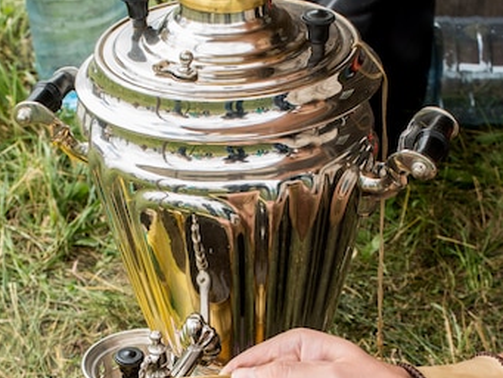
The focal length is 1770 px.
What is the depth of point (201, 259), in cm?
156.8
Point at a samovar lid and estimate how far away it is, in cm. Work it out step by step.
Position in the image: (229, 74)
Edge pixels: (75, 83), (379, 65)
Apparent size = sqrt((379 - 75)^2 + (83 - 65)^2) = 305 px
Physical size ≈ 26.2 cm
Distance = focal length * physical size / apparent size = 1770 * 26.2 / 305 = 152.0 cm
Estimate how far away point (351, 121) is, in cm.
154.0
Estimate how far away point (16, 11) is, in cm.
318.6
